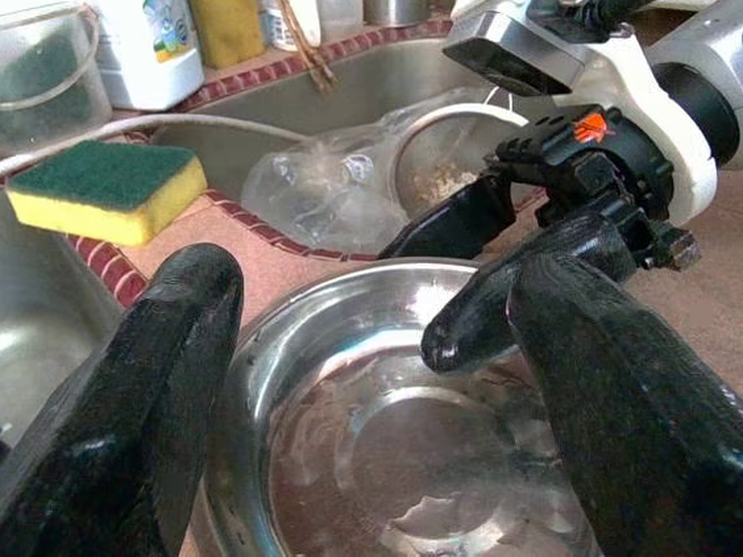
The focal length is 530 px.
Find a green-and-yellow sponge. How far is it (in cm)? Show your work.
Location: (116, 194)
Endpoints: (7, 185), (194, 199)
Span in pixels = √((194 - 7)² + (199 - 185)²) = 188 px
Real span ≈ 10.7 cm
Depth = focal length · real span / span in pixels = 530 · 10.7 / 188 = 30.2 cm
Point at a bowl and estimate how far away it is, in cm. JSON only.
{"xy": [351, 450], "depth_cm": 17.7}
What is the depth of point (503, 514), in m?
0.157
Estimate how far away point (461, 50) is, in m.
0.183
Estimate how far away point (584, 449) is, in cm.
7.7
